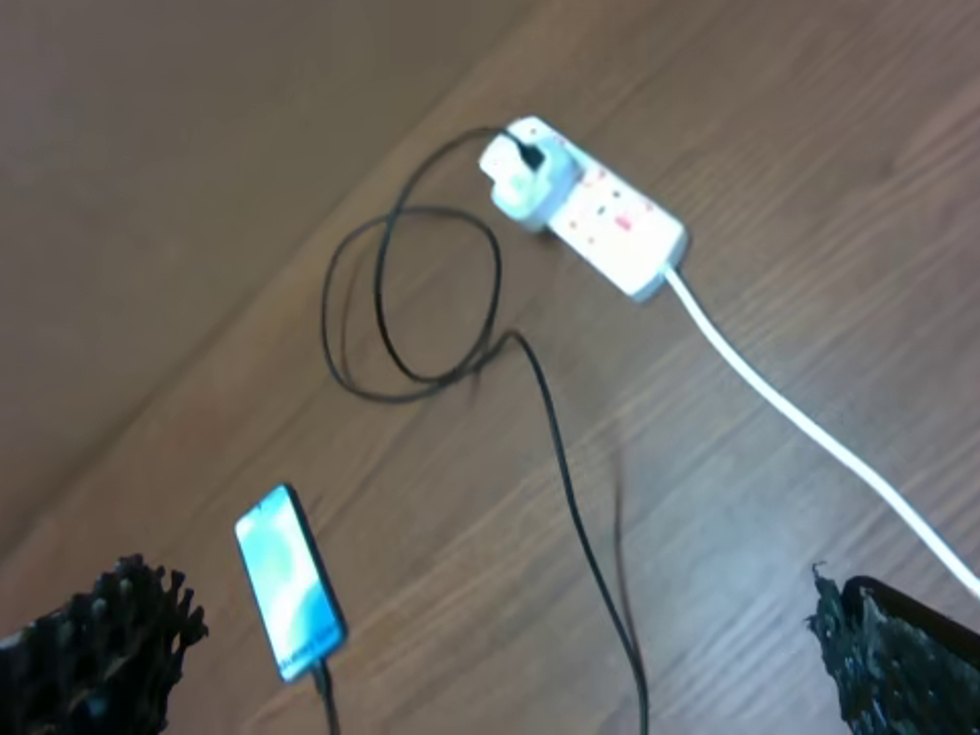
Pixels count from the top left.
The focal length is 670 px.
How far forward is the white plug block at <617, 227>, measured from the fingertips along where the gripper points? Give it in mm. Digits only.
432
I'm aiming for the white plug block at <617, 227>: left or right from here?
right
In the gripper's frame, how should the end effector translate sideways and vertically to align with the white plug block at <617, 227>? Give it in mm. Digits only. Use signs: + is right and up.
[75, -43]
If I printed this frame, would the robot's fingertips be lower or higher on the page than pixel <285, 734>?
higher
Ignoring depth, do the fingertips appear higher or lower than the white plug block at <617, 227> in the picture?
lower
